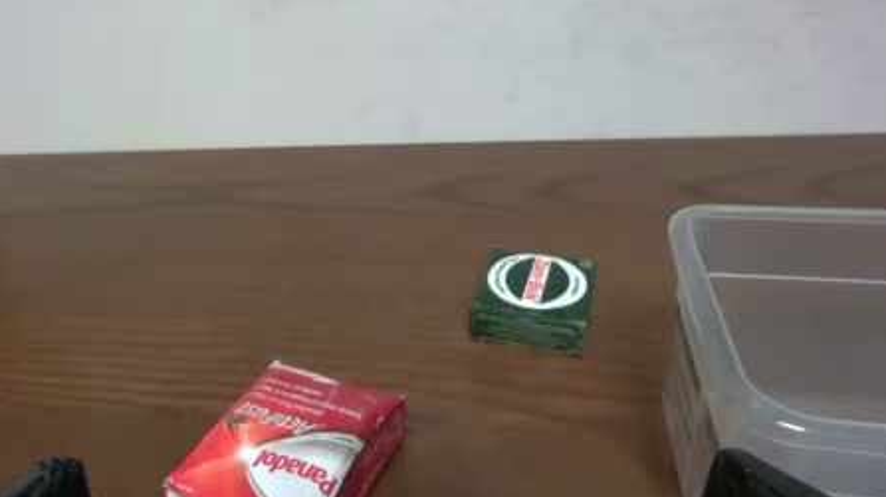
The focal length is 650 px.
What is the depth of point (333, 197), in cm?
53.9
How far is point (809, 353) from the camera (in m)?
0.324
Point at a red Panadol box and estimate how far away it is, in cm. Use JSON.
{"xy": [268, 488], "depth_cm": 25.2}
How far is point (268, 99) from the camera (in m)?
0.613
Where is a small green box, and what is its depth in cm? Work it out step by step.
Pixel: (532, 303)
Endpoints: (479, 291), (589, 309)
Span in the image = sqrt((589 - 479)^2 + (309 - 291)^2) = 111 px
True span ≈ 6.0 cm
Depth = focal length * true span / span in the image = 650 * 6.0 / 111 = 35.1 cm
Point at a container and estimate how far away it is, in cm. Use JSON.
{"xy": [841, 373], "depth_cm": 32.1}
